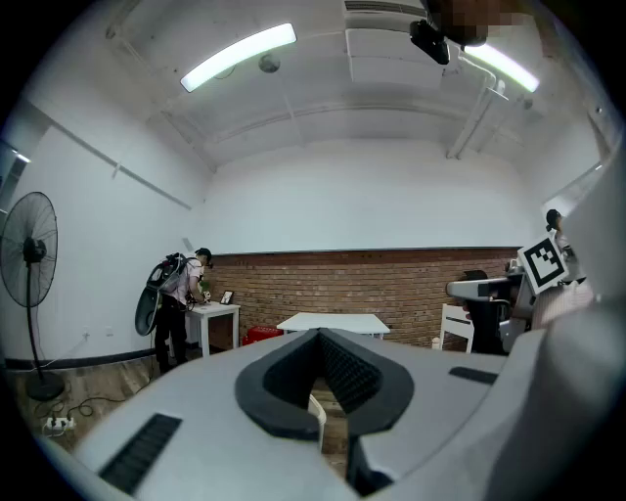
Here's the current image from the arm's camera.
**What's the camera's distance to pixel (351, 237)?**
5.0 feet

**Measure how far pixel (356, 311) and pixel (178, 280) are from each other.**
6.1 feet

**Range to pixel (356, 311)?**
4.8 feet

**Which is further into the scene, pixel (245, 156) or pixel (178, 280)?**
pixel (245, 156)

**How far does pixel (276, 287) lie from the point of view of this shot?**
5.6 feet

